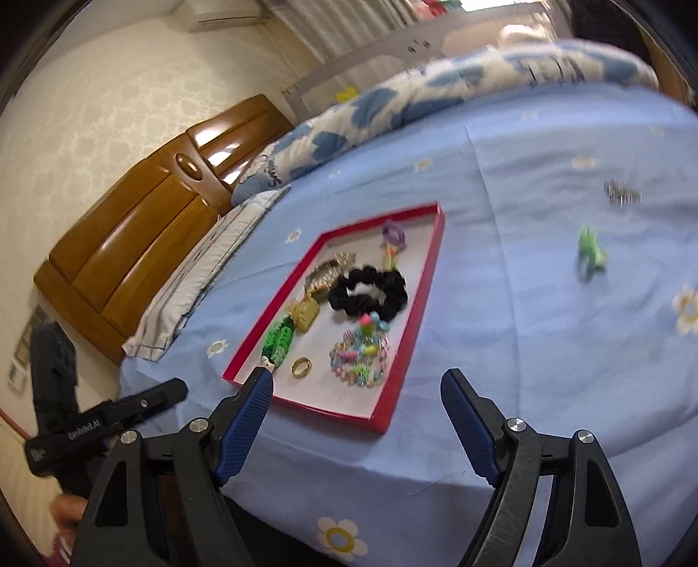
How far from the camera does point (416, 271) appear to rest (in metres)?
0.29

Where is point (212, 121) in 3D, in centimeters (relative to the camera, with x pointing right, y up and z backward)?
(-79.6, 99.7, -110.0)

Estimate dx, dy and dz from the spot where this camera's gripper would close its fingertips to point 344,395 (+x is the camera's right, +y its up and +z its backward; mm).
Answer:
(-10, -46, -92)

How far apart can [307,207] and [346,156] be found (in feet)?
1.15

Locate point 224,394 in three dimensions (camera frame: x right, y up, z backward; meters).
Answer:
(-0.166, -0.120, -0.298)

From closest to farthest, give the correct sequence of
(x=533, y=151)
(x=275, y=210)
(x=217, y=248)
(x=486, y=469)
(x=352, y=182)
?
(x=486, y=469) < (x=533, y=151) < (x=352, y=182) < (x=217, y=248) < (x=275, y=210)

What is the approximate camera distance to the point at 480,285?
9.16 inches

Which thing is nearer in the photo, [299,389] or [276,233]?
[299,389]

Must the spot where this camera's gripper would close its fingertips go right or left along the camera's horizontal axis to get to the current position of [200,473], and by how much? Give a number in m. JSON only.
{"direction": "left", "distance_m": 0.043}

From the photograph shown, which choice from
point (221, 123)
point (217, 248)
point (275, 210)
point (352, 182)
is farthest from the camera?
point (221, 123)

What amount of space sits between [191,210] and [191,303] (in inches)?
25.13

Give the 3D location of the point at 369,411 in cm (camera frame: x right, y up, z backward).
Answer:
(1.1, -8.7, -19.8)

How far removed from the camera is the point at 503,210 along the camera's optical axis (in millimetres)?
288

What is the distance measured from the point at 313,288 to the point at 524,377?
0.26m

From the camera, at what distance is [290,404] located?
0.21 meters

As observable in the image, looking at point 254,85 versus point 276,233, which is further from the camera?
point 254,85

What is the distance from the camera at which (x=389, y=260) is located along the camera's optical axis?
31.2cm

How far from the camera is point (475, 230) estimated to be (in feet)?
0.95

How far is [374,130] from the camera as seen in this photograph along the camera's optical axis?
0.82m

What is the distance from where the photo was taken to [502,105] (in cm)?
55.2

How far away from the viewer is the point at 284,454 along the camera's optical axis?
201 millimetres

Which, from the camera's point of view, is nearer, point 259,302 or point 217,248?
point 259,302

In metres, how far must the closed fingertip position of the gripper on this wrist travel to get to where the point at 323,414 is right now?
0.08

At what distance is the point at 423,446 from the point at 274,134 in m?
1.82

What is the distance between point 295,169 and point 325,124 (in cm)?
21.9

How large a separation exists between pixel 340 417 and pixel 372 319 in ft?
0.33

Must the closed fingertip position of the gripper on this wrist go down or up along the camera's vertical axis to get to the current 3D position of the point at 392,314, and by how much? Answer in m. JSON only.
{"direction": "up", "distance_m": 0.022}
